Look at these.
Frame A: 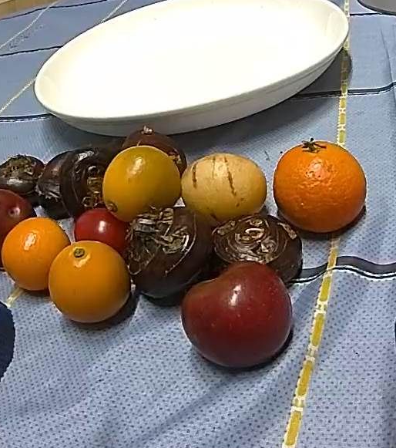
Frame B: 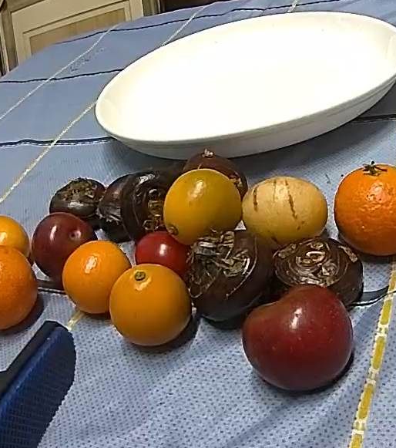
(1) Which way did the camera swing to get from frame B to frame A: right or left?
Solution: right
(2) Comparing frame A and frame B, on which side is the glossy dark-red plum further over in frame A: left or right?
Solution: left
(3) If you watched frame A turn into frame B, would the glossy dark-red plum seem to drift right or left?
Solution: right
